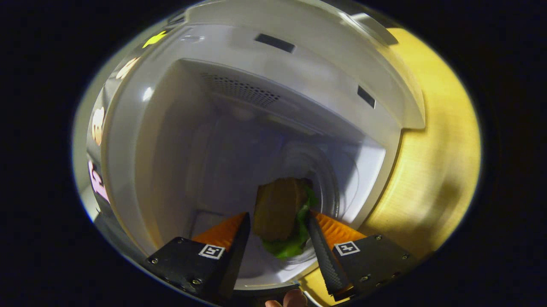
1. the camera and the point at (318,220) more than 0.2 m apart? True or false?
False
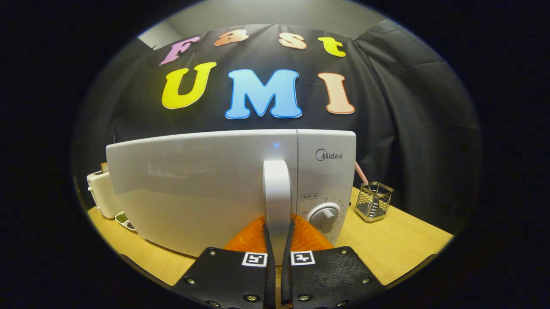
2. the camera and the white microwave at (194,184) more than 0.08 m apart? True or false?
True
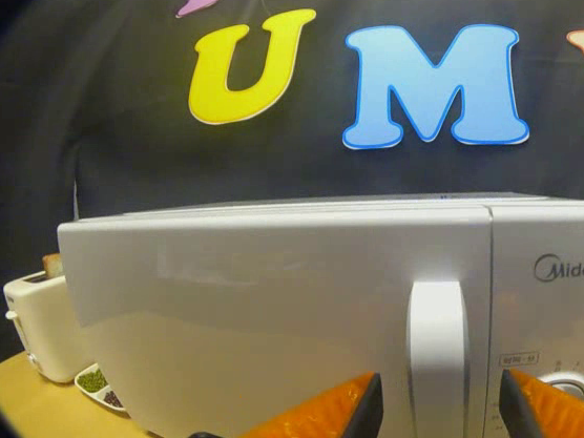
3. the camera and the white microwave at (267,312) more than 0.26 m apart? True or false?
False
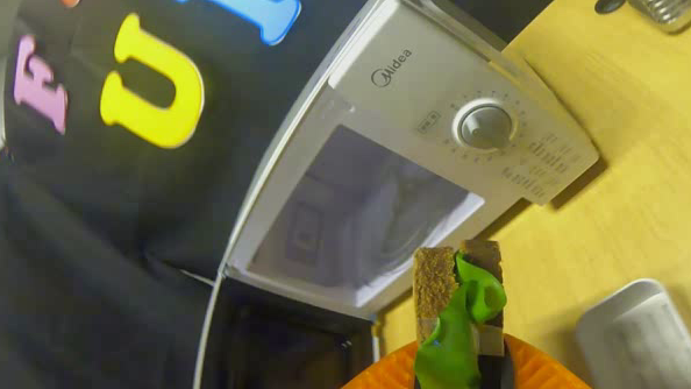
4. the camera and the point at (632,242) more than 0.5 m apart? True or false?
False
